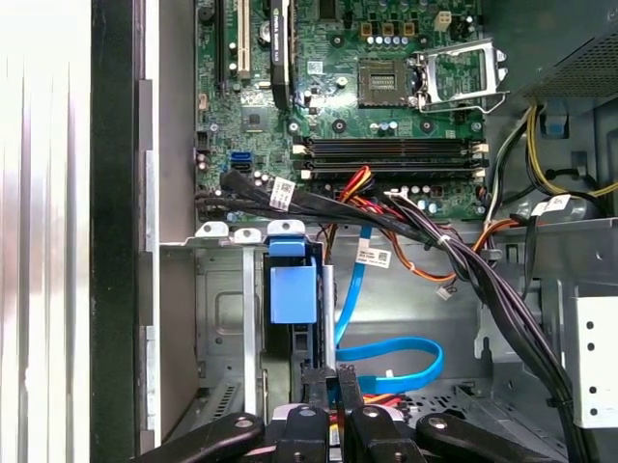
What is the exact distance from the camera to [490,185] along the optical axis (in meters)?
0.329

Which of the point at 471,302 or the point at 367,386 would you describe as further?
the point at 471,302

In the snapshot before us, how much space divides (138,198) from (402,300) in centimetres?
24.3

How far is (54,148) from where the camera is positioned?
1.091 ft

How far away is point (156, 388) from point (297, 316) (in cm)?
6.8

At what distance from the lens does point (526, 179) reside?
33.2 centimetres

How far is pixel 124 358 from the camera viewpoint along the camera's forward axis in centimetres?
15.7

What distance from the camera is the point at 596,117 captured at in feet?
1.115

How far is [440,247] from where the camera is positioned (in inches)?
10.30

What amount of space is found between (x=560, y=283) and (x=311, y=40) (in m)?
0.266

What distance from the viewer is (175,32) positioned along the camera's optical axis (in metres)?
0.270

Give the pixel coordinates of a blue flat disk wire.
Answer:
[393,383]

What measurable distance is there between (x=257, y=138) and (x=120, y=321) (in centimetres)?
20.4

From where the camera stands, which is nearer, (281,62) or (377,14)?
(281,62)

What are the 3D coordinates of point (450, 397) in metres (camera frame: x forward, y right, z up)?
(0.319, 0.120, -0.137)

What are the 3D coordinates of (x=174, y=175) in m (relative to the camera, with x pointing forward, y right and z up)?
(0.260, -0.090, 0.041)

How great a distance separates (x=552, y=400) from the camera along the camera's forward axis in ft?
0.674
